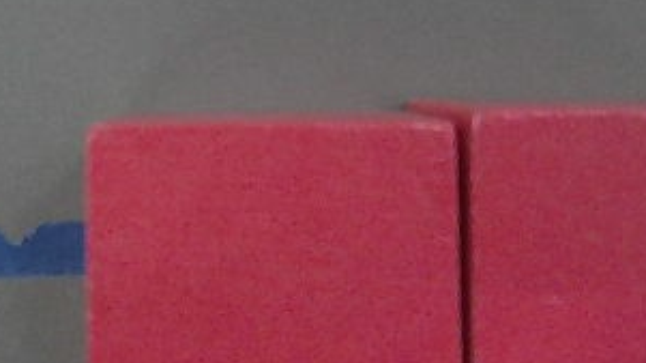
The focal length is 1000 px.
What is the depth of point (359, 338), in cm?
13.5
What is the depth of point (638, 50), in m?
0.19
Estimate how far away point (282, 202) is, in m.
0.14
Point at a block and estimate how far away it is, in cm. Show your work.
Position in the image: (275, 254)
Opposite edges: (88, 306), (457, 300)
Apparent size = √((457 - 88)² + (306 - 300)²) = 369 px
Physical size ≈ 5.0 cm
Depth = focal length · physical size / apparent size = 1000 · 5.0 / 369 = 13.6 cm
